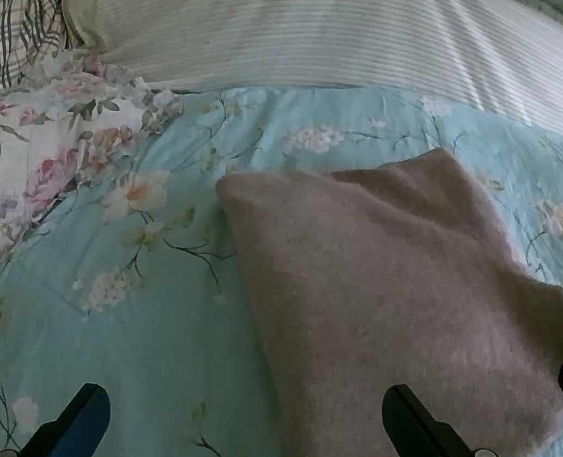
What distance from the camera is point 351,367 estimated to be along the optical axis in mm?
170

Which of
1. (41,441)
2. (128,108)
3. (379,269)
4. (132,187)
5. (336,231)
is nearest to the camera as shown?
(41,441)

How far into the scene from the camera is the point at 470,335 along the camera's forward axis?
0.608 feet

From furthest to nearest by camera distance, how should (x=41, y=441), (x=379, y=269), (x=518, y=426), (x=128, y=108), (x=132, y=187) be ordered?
1. (x=128, y=108)
2. (x=132, y=187)
3. (x=379, y=269)
4. (x=518, y=426)
5. (x=41, y=441)

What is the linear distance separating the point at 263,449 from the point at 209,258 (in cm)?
17.4

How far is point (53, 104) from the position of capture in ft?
1.324

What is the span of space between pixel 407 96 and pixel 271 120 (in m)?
0.244

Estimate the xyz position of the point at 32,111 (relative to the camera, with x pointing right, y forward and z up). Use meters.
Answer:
(-0.346, 0.370, 0.190)

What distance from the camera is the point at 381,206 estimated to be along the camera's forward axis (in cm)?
28.2

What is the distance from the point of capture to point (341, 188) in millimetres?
299

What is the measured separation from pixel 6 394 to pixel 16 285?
0.138m

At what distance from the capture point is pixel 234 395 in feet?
0.652

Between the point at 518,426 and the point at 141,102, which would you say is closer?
the point at 518,426

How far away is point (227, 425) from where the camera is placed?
181 mm

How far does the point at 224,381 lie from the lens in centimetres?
20.7

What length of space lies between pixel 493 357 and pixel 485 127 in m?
0.463

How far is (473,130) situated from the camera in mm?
481

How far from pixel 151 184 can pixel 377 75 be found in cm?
41.6

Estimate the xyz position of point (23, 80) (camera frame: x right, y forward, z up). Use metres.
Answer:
(-0.434, 0.425, 0.291)

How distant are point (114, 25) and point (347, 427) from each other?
69.2 centimetres

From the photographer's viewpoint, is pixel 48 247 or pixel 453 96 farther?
pixel 453 96

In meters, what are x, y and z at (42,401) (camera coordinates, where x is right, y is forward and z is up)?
(-0.182, 0.184, -0.125)

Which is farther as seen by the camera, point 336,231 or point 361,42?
point 361,42
